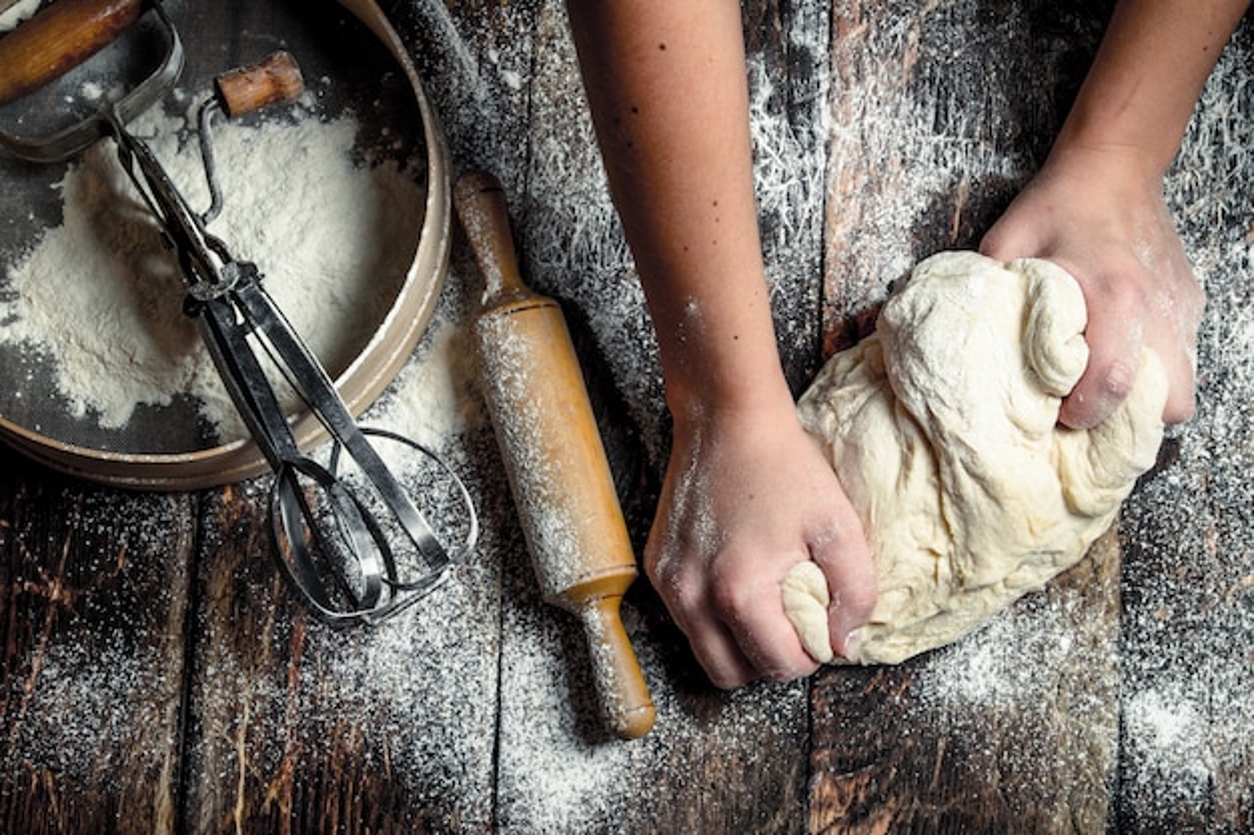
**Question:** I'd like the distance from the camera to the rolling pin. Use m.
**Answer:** 0.688 metres.

